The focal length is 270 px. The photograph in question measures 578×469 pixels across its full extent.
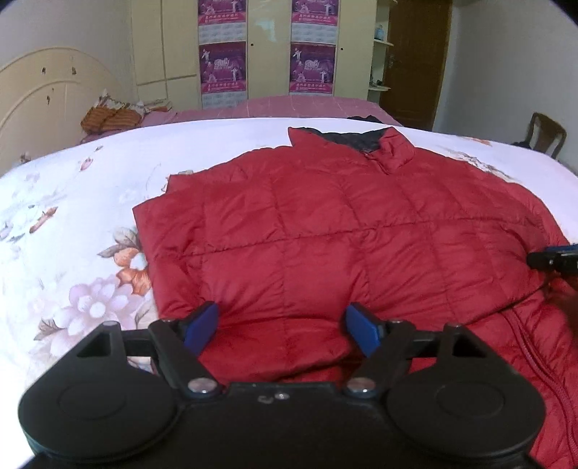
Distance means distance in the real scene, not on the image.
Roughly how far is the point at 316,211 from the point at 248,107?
4.987ft

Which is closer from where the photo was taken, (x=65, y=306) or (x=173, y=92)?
(x=65, y=306)

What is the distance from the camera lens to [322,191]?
0.654 ft

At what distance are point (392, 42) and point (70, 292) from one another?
3.107 metres

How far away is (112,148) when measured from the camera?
0.331m

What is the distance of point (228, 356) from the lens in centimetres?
12.9

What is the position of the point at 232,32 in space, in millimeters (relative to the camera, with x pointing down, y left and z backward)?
(-1699, 425, -1617)

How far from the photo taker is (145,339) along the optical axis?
3.21 inches

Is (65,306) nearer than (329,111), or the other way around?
(65,306)

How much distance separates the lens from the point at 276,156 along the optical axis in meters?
0.273

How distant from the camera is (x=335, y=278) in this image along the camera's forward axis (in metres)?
0.154

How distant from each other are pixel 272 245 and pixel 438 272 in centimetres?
11.3

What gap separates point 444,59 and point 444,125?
852 millimetres

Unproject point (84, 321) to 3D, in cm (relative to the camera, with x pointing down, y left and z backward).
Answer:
(5.4, 13.6, -13.6)

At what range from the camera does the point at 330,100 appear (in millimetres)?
1650

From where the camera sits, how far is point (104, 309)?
0.149 metres

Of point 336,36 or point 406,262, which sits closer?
point 406,262

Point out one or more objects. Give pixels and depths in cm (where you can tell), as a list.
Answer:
- floral white bedspread (72, 224): 21.0 cm
- pink bed (289, 106): 147.8 cm
- cream headboard (47, 94)
- red quilted puffer jacket (325, 224): 17.6 cm
